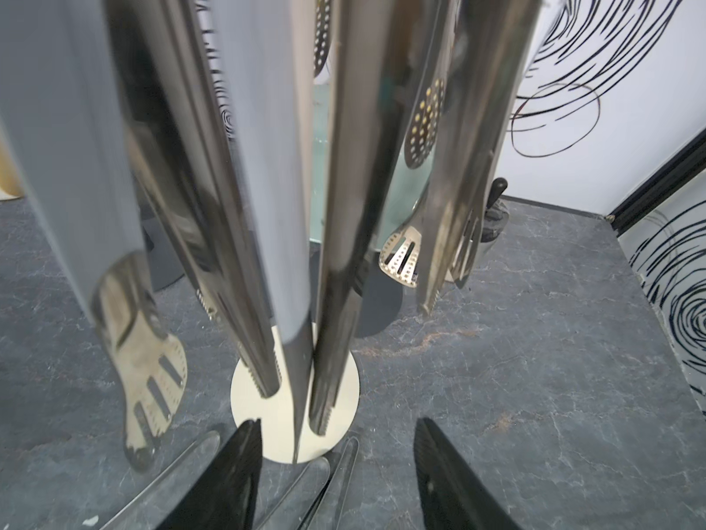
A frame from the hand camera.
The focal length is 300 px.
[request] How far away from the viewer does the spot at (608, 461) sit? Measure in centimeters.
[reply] Around 33.5 cm.
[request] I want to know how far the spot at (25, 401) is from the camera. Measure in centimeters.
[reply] Around 28.1 cm.
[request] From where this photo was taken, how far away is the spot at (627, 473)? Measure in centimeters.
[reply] Around 33.1 cm.
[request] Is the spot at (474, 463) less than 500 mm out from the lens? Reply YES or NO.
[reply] YES.
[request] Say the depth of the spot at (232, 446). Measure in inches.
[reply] Around 3.1 in.
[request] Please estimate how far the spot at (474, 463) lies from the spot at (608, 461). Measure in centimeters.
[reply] Around 15.3 cm.
